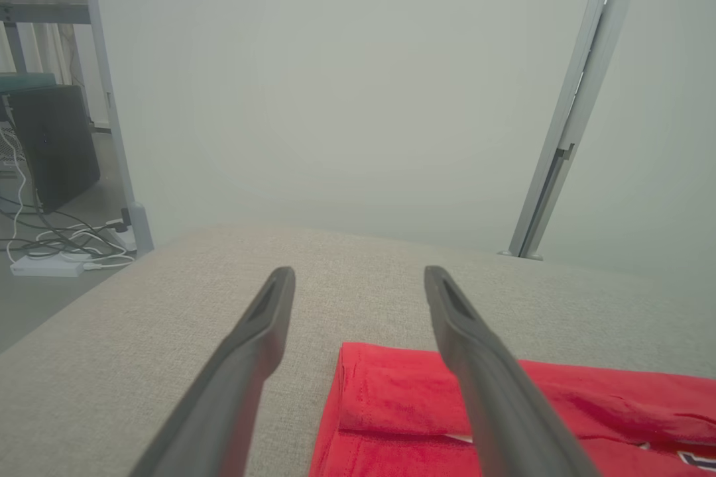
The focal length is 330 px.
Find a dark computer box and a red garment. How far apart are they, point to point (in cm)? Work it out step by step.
Dark computer box: pixel (48, 136), depth ≈ 118.9 cm
Red garment: pixel (661, 424), depth ≈ 19.1 cm
Offset across the image ≈ 146.4 cm
Depth offset = 118.9 − 19.1 = 99.8 cm
Total distance = √(offset across the image² + depth offset²) = √(146.4² + 99.8²) = 177.2 cm
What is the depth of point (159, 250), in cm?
40.3
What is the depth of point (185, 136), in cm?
72.3
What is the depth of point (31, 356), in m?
0.239
